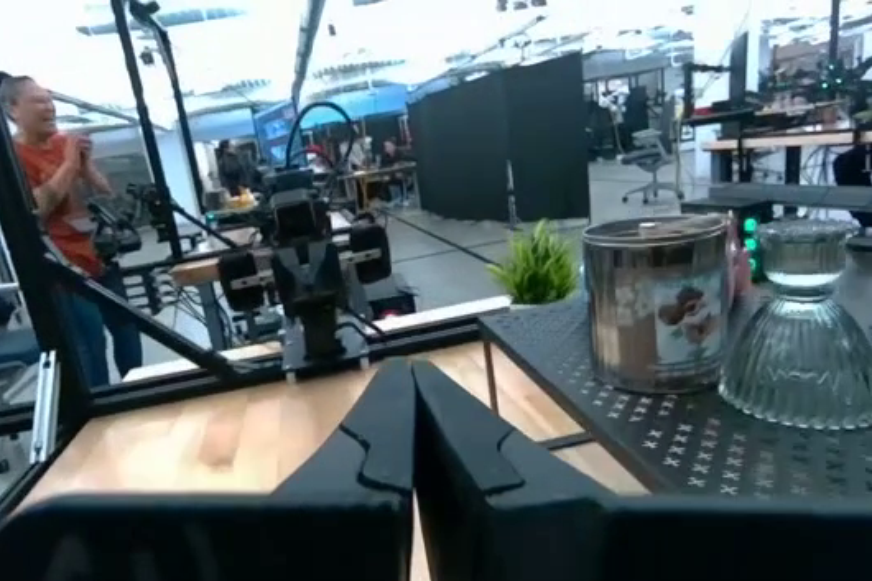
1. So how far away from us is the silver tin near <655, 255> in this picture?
I'd say 28.2 cm.
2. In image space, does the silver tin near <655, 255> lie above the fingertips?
Yes.
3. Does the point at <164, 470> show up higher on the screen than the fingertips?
No.
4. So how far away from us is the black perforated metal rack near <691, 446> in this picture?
I'd say 25.1 cm.
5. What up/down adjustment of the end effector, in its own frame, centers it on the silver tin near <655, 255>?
The gripper should go 2.4 cm down.
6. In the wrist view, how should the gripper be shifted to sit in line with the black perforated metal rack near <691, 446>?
Approximately 14.5 cm right and 10.0 cm down.
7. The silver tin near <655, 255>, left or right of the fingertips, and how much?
Close to 14.4 cm right.
